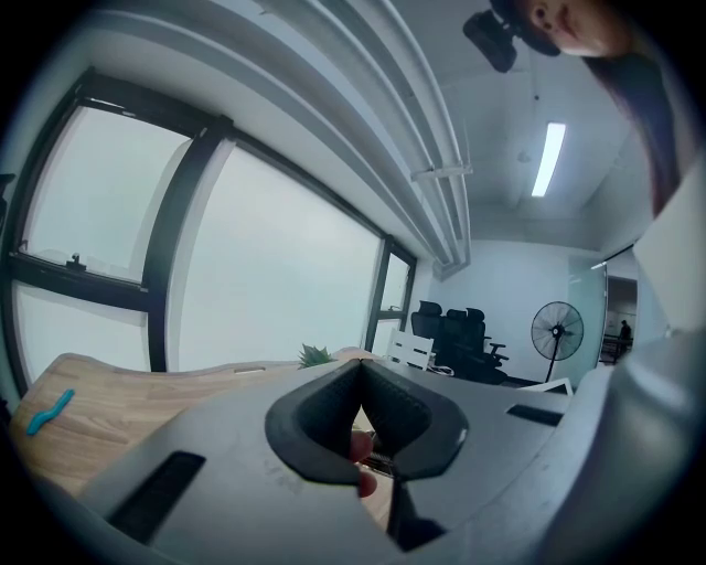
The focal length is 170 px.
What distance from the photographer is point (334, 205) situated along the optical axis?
1.23 meters

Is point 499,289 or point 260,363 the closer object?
point 260,363

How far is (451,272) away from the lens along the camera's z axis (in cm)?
294.3

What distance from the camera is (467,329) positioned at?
1918 mm

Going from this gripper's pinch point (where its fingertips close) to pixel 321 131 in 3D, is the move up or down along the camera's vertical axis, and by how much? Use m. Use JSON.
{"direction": "up", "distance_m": 0.803}

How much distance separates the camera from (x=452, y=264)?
9.686ft

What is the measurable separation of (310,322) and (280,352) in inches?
11.88

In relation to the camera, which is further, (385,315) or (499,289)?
(499,289)

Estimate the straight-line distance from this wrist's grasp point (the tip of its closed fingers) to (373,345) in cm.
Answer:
185.3

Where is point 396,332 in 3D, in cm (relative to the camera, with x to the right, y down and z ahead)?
(34.7, 44.2, 135.2)

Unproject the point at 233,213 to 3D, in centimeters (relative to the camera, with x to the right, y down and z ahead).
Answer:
(-63.8, -35.1, 72.2)

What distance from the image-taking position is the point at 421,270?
2.36m

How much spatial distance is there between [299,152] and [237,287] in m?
0.82

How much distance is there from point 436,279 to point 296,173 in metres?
2.75

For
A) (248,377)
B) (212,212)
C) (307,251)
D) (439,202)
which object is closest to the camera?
(248,377)

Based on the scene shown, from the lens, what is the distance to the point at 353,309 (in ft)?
5.16

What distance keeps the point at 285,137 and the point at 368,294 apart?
4.848 ft

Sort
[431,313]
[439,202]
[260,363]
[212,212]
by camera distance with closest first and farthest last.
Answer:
[260,363] → [212,212] → [439,202] → [431,313]

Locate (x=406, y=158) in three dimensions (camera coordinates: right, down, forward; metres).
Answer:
(0.325, -0.782, 0.899)

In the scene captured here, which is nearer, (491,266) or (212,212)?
(212,212)

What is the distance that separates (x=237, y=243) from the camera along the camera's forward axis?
2.513 ft

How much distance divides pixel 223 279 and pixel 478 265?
3.55 meters

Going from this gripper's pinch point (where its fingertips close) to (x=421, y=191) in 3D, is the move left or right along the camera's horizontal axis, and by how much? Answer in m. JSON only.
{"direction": "right", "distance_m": 0.528}

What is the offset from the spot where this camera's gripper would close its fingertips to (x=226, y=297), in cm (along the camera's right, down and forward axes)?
(-68.8, 3.5, 64.0)

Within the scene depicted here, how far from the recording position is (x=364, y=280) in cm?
164.8

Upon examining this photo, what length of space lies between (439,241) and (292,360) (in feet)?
7.29

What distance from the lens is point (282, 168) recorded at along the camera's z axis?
844 millimetres
